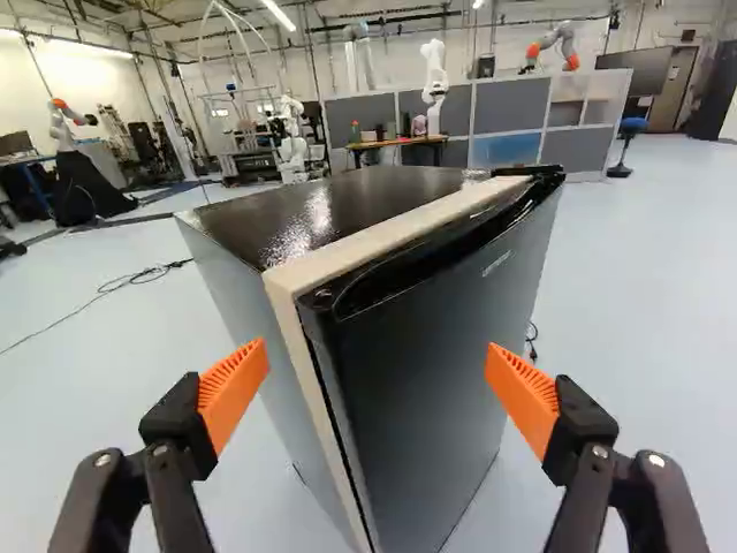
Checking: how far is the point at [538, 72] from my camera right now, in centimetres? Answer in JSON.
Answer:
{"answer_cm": 302.8}
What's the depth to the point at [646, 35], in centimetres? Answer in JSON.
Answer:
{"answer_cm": 600.8}
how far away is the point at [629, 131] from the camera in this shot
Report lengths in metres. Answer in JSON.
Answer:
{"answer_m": 3.546}
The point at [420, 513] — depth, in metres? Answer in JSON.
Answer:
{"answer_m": 0.455}
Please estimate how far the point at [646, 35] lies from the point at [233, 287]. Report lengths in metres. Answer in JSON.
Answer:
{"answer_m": 10.425}
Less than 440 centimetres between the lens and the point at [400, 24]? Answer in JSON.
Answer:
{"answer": false}
